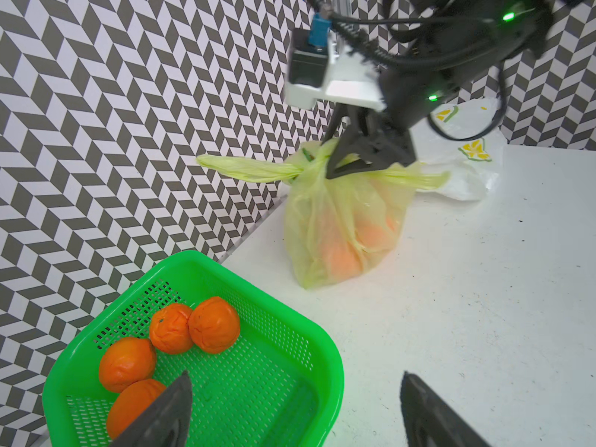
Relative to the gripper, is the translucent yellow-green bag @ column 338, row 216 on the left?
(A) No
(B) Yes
A
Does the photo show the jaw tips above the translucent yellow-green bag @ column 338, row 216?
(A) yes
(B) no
B
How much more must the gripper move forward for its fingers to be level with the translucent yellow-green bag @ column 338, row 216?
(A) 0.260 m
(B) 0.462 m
A
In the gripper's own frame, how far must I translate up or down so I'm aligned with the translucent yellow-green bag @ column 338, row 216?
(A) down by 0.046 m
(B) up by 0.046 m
A
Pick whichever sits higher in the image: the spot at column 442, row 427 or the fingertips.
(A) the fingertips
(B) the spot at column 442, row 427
A
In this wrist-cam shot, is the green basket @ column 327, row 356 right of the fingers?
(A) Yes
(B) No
A
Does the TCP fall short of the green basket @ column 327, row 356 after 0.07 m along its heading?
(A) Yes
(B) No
A
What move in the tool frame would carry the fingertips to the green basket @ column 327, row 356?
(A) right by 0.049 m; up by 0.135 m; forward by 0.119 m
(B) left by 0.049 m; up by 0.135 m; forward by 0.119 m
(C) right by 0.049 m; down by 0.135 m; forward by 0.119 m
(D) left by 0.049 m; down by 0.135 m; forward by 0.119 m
C
